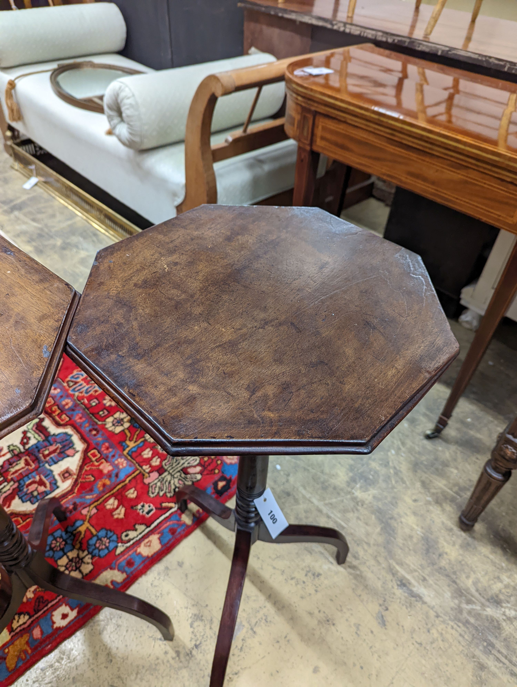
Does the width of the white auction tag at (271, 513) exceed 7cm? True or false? False.
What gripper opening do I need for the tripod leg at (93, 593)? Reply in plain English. The physical width of the tripod leg at (93, 593) comes out to 3.5cm.
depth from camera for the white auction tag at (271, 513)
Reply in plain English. From the lens, the white auction tag at (271, 513) is about 100.7cm away.
